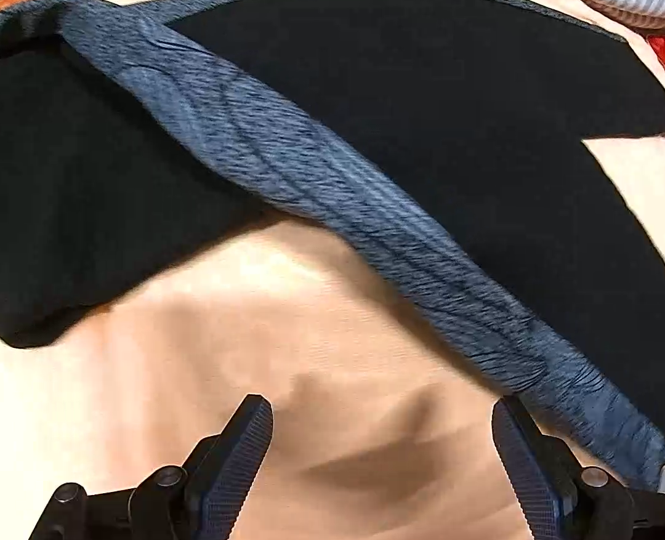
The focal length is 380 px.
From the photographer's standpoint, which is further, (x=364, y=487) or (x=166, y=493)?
(x=364, y=487)

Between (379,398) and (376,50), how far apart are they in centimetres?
18.9

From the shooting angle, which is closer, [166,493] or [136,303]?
[166,493]

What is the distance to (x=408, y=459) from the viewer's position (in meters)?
0.17

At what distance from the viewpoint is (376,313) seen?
0.588 feet

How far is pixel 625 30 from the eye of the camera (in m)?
0.30

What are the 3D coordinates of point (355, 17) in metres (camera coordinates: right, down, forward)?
(0.009, -0.155, 0.196)

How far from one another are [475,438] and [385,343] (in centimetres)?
7.1

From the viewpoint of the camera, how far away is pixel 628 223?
20.5cm

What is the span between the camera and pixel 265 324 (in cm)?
17.2

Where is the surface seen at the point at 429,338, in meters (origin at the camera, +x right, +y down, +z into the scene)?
(0.047, 0.033, 0.180)

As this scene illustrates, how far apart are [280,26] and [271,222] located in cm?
11.8

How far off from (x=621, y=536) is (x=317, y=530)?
154 mm

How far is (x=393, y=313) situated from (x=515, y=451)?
0.10 metres

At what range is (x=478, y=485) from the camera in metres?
0.17

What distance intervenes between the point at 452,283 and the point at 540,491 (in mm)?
113

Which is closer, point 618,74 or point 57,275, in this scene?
point 57,275

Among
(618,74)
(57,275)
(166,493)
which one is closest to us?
(166,493)

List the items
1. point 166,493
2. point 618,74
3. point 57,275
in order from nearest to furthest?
point 166,493 → point 57,275 → point 618,74

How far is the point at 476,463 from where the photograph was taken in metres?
0.17

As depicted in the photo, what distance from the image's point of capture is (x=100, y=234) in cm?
16.5

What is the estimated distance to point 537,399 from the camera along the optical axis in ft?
0.56

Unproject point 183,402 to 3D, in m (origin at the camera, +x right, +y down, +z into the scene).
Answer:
(-0.070, 0.059, 0.159)
